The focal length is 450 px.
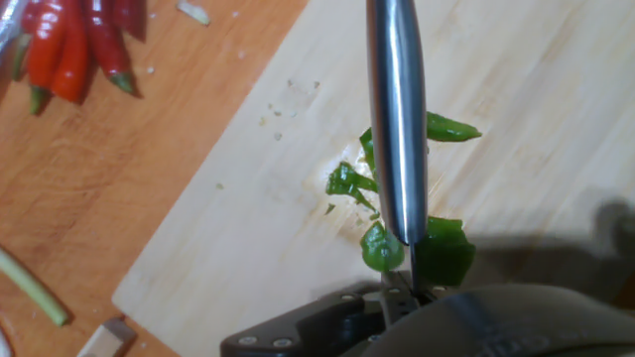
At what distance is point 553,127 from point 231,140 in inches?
7.50

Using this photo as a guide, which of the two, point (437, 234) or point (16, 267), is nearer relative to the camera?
point (437, 234)

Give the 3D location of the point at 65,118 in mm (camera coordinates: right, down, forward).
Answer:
(-173, -42, 303)

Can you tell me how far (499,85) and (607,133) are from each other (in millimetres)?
66

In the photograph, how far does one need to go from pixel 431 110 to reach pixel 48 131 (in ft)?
0.83

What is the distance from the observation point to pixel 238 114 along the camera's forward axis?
0.910 ft

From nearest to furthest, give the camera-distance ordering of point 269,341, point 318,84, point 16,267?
point 269,341 < point 318,84 < point 16,267

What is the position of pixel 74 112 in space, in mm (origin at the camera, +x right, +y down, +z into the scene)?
(-167, -46, 303)

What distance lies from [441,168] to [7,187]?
0.29 meters

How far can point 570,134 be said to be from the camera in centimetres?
26.0

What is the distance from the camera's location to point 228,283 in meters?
0.28

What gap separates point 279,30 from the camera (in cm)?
29.1

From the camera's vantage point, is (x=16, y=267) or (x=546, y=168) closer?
(x=546, y=168)

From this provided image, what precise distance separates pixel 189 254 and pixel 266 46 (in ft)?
0.46

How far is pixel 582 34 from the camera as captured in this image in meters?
0.26

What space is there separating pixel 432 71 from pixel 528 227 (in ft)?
0.35

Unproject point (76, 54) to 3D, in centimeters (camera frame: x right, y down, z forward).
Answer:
(-15.7, -8.0, 28.7)

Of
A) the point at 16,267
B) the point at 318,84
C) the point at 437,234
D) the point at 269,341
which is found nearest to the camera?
the point at 269,341

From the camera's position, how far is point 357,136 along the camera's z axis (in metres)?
0.27

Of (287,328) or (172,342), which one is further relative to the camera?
(172,342)

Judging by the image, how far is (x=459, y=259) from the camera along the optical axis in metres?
0.25

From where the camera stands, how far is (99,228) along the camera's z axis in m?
0.30

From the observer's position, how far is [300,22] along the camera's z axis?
27.6cm
